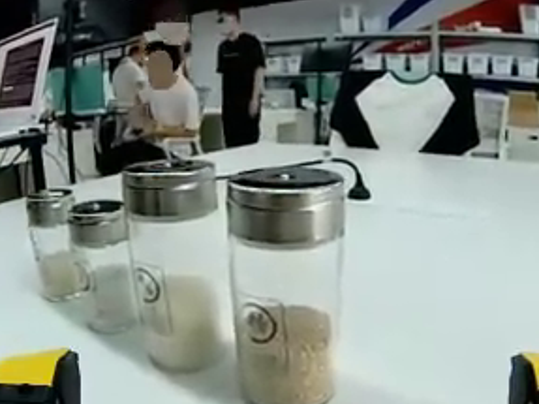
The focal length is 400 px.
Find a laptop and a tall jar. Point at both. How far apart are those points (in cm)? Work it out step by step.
Laptop: pixel (21, 57), depth ~ 76.9 cm
Tall jar: pixel (284, 209), depth ~ 15.6 cm
Difference across the image ~ 73.2 cm
Depth difference = 76.9 - 15.6 = 61.3 cm
Total distance = sqrt(difference across the image**2 + depth difference**2) = sqrt(73.2**2 + 61.3**2) = 95.5 cm
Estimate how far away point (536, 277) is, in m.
0.319
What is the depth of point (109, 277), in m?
0.241
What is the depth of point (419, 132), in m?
1.160
